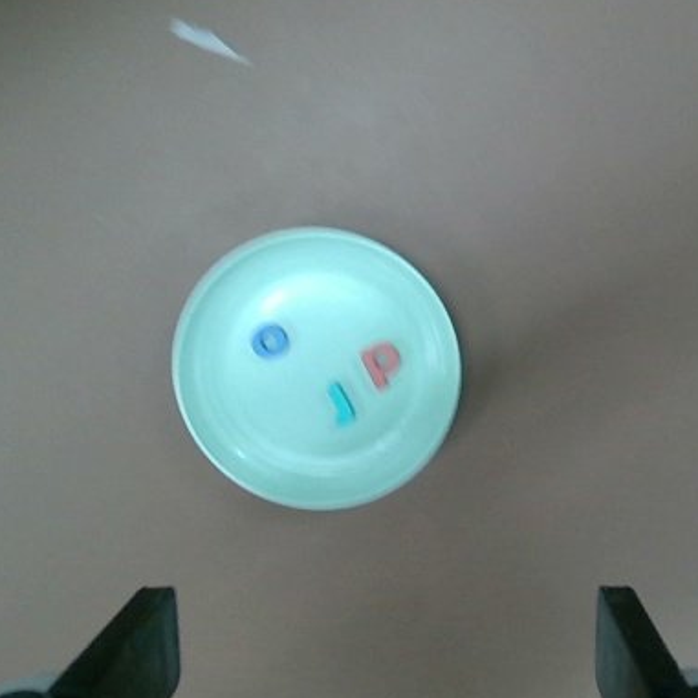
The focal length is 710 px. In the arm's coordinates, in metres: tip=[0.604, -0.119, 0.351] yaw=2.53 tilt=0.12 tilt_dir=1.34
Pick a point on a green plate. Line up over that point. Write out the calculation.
Green plate: pixel (301, 281)
Going straight down, the gripper lands at: (398, 326)
Error right in the image ≈ -0.067 m
Error up in the image ≈ 0.033 m
Image right, in the arm's axes = (cos(yaw), sin(yaw)) = (cos(2.53), sin(2.53)) = (-0.819, 0.574)
Image up, in the arm's axes = (-sin(yaw), cos(yaw)) = (-0.574, -0.819)
Move = error right × image right + error up × image up = -0.067 × (-0.819, 0.574) + 0.033 × (-0.574, -0.819) = (0.036, -0.065) m
Goal = tip + move = (0.604, -0.119) + (0.036, -0.065) = (0.640, -0.184) m
Length of the move = √(0.036² + (-0.065)²) = 0.074 m
Lined up to begin with (within 0.02 m)? 0.074 ≥ 0.02, so no
